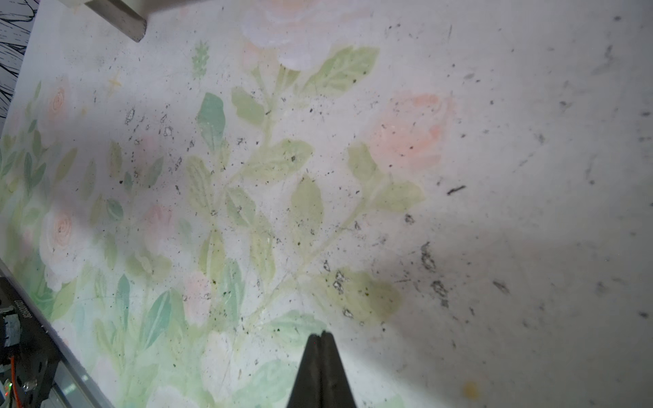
* **closer to viewer pixel (416, 49) vs pixel (553, 139):** Pixel (553, 139)
* **closer to viewer pixel (382, 207) vs pixel (160, 60):** Pixel (382, 207)
* **3D distance between pixel (553, 139) and pixel (160, 60):** 0.324 m
* **viewer distance to pixel (492, 292):** 0.111 m
* **lens-to-pixel (368, 290) distance:** 0.133 m
* **depth to pixel (429, 111):** 0.130 m
* **pixel (429, 111) to pixel (492, 292) dist:** 0.095 m
